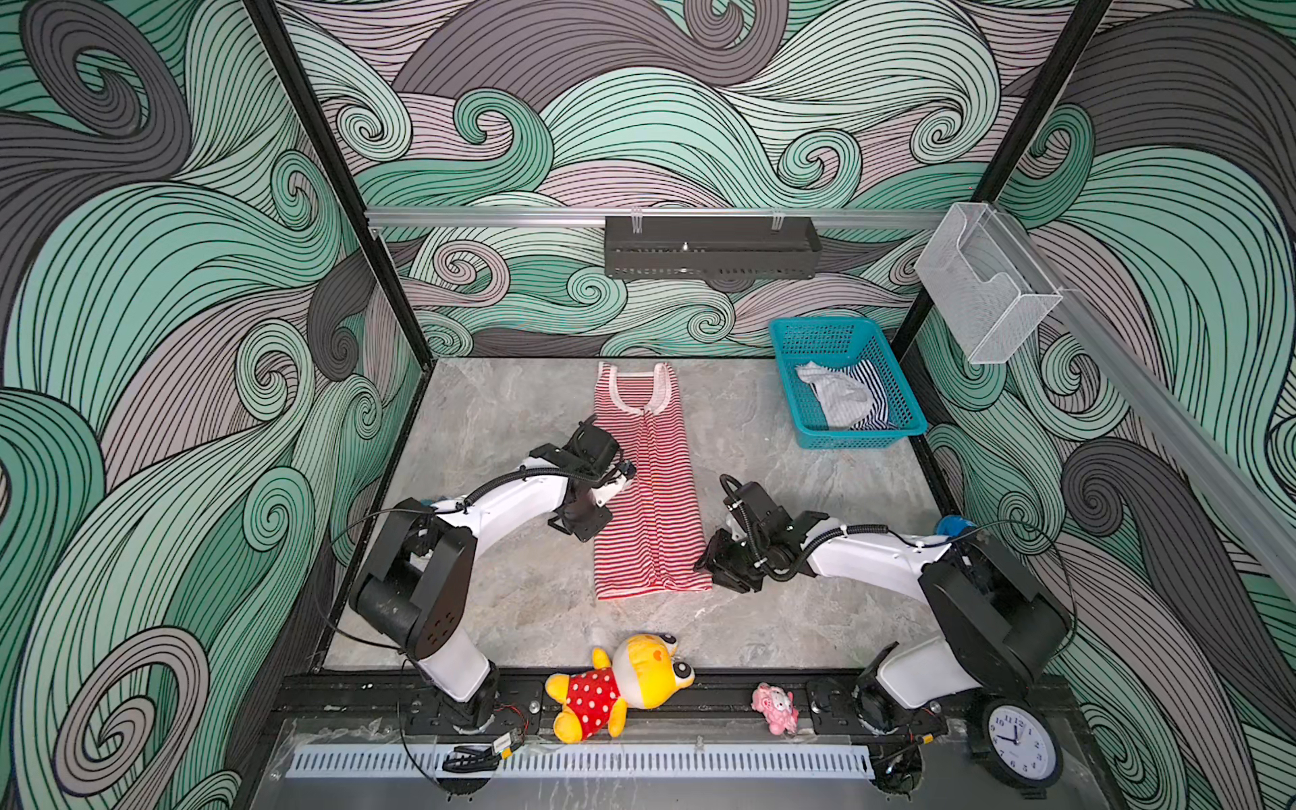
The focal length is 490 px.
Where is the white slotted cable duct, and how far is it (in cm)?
(333, 760), 71.3 cm
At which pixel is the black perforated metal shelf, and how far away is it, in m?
(777, 246), 0.970 m
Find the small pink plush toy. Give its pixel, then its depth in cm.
(779, 709), 71.7 cm
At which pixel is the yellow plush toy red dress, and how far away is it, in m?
(644, 672), 0.717 m
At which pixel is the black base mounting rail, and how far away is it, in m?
(319, 710), 0.754 m
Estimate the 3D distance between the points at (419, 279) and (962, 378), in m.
1.191
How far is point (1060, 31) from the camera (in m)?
0.746
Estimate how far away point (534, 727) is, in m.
0.729
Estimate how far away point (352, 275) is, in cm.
97.0
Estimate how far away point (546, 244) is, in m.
1.034
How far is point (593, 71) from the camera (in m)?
0.793
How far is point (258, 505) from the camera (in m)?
0.736
